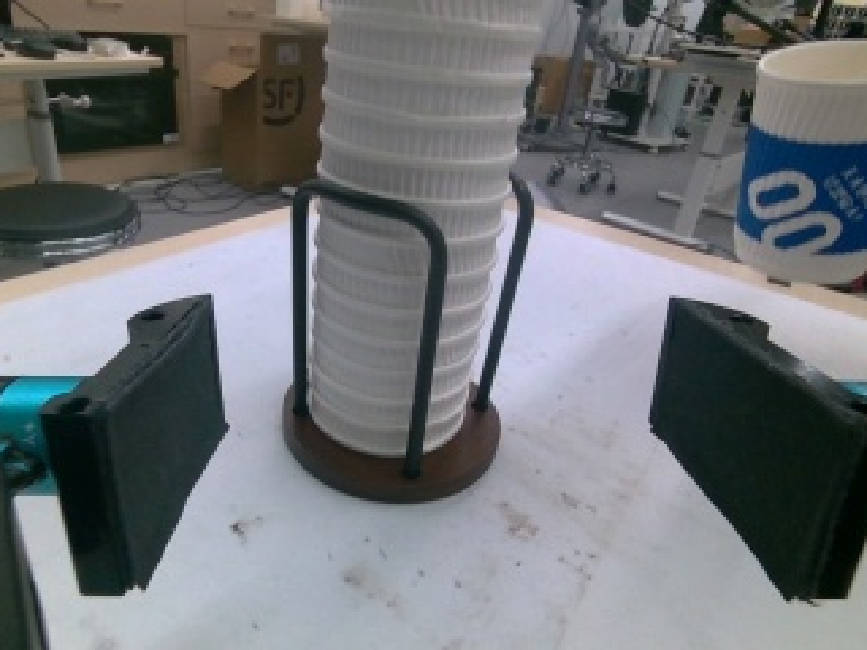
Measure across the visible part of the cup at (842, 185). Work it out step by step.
Actual size ≈ 10.8 cm
Edges: (829, 283), (863, 42)
Size in pixels = √((863 − 829)² + (283 − 42)²) = 243 px
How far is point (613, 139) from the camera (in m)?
4.461
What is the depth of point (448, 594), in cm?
21.6
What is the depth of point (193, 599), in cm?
20.4
